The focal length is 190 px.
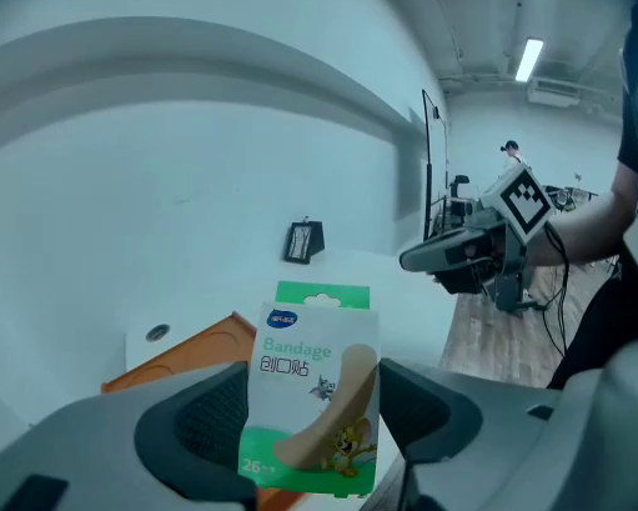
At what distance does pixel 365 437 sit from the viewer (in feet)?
0.23

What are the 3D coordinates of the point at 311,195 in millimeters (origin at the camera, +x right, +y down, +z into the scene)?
(-36, -295, 910)

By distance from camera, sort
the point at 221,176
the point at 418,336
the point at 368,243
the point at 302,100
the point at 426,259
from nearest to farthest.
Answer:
the point at 426,259
the point at 418,336
the point at 221,176
the point at 302,100
the point at 368,243

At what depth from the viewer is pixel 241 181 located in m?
0.64

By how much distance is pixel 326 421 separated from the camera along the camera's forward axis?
2.83 inches

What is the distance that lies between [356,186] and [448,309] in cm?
98.5

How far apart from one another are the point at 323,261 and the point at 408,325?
0.44 m

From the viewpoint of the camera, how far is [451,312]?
0.39m

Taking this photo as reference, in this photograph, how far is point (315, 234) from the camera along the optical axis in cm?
80.5

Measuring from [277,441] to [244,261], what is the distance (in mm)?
679

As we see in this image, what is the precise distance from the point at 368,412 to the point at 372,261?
2.165 ft

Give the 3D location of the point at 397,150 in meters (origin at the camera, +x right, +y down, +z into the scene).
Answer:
(0.761, -1.031, 1.662)

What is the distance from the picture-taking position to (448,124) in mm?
3519

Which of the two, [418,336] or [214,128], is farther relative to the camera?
[214,128]

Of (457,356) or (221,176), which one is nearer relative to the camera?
(221,176)

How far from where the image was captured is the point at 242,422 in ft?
0.23

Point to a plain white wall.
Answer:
(137,191)

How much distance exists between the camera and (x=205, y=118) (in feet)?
1.63
